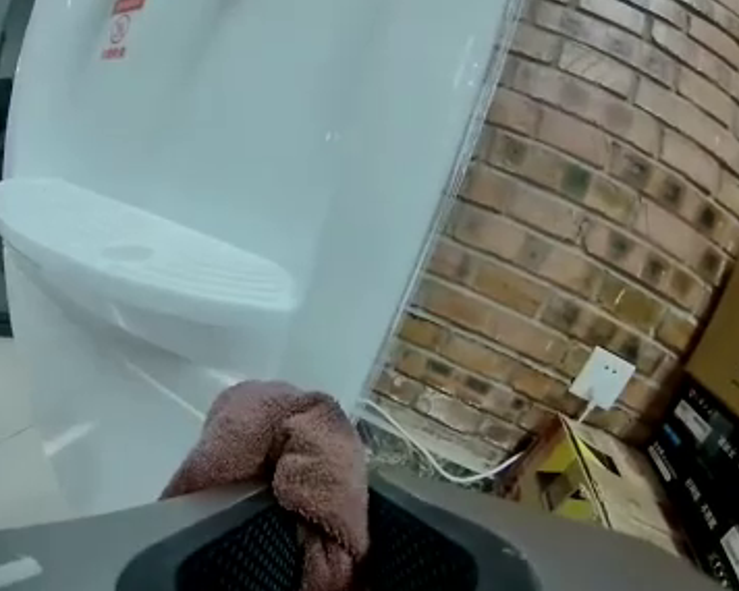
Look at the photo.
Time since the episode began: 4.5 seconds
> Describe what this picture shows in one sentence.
A gripper holds a pinkish-brown cloth in front of a glossy white fixture, with a brick-patterned wall, a wall socket and some boxes on the right.
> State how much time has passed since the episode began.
4.5 seconds have passed since the episode began.
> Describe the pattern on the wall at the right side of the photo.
The wall has a brick pattern in tan and brown tones with darker patches.
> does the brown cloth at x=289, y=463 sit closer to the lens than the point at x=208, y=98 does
yes
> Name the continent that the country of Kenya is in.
Kenya is in Africa.
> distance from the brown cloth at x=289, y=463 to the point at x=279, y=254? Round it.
8 centimetres
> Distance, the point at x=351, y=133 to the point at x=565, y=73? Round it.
50 centimetres
